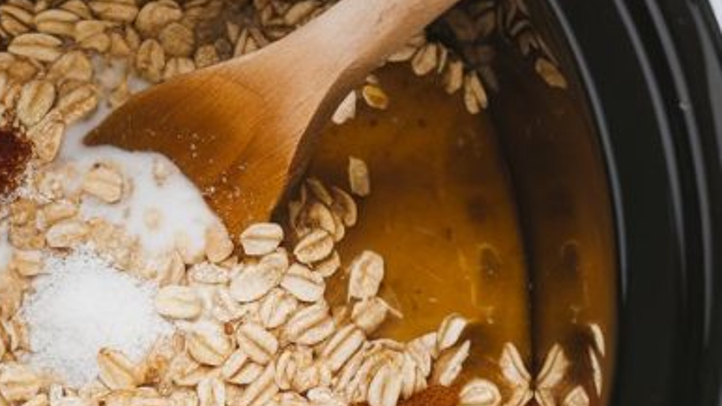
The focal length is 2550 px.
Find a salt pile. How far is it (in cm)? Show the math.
Location: (88, 315)
Edge pixels: (28, 326), (154, 304)
Span in pixels = √((154 - 28)² + (326 - 304)²) = 128 px
Actual span ≈ 3.4 cm
Distance from the camera = focal length × actual span / span in pixels = 2550 × 3.4 / 128 = 67.7 cm
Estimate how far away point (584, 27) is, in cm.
60.8
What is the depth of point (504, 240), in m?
0.683
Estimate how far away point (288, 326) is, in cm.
67.2
